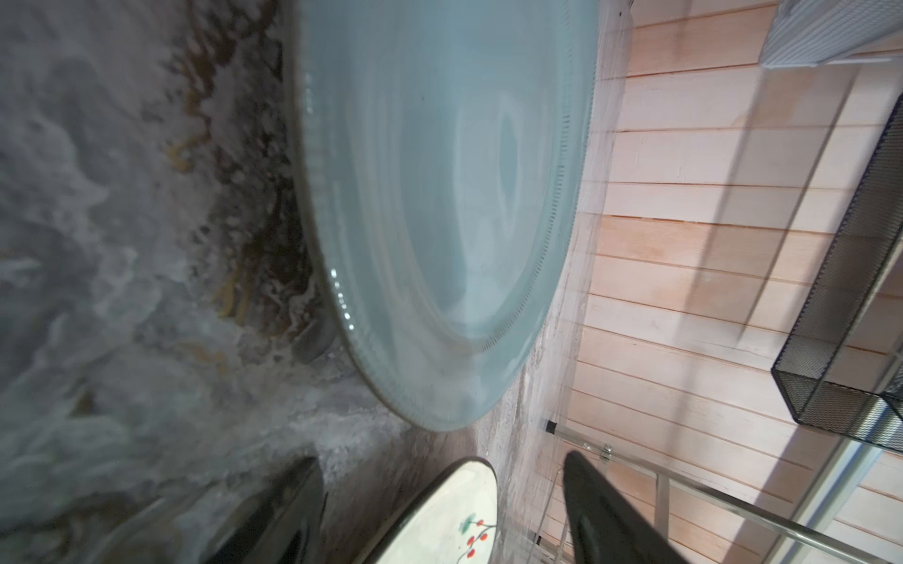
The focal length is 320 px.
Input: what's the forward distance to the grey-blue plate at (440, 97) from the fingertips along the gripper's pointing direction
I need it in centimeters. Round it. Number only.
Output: 4
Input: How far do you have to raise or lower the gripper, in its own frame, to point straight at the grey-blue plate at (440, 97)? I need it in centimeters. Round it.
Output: 9 up
